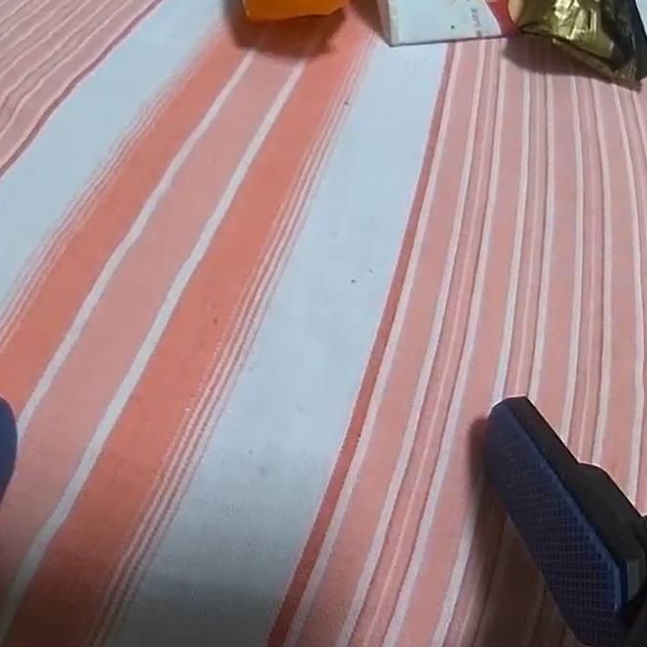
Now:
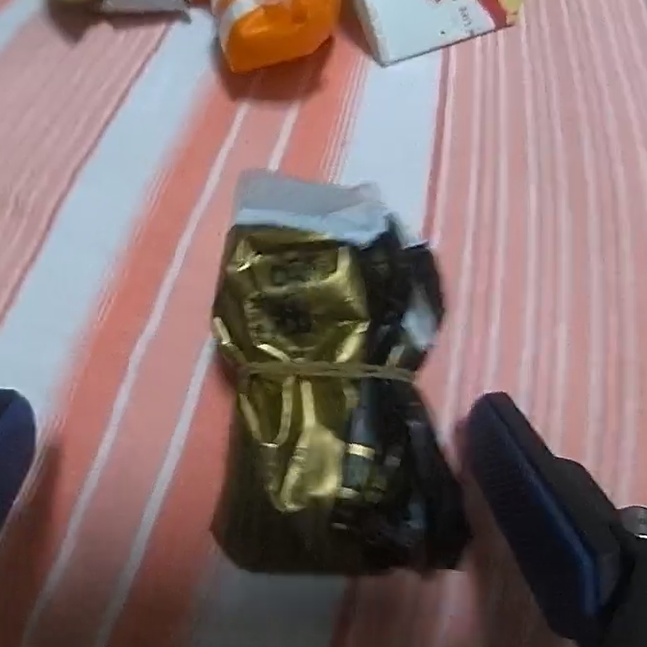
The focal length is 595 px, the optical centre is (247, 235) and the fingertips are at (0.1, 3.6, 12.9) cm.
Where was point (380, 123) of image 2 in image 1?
[381, 94]
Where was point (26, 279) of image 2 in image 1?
[5, 174]
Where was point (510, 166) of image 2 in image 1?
[504, 153]
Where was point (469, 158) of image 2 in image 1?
[465, 139]
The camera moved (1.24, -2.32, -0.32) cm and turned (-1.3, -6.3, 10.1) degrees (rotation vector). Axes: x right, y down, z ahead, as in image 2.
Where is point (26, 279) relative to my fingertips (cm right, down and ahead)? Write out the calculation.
In image 1: (5, 174)
Lens distortion: noticeable, but triangulation still works here
Without the rotation = (5, 174) rotated by (1.3, 6.3, -10.1) degrees = (70, 199)
Parallax in y = 199 − 279 = -80 px
Pixels from centre = 199 − 235 = -36 px
Depth = (focal length × move down − pixels from centre × move ahead) ÷ parallax = (595 × (-2.32) − (-36) × (-0.32)) ÷ (-80) = (-1380.4 − 11.52) ÷ (-80) = -1391.92 ÷ (-80) = 17.4 cm
Right of the camera ≈ -6.8 cm
Down from the camera ≈ 1.4 cm
Offset = (right, down, depth) − fingertips = (-6.8, 1.4, 17.4) − (0.1, 3.6, 12.9) = (-6.9, -2.2, 4.5) cm
Between the fingers? no
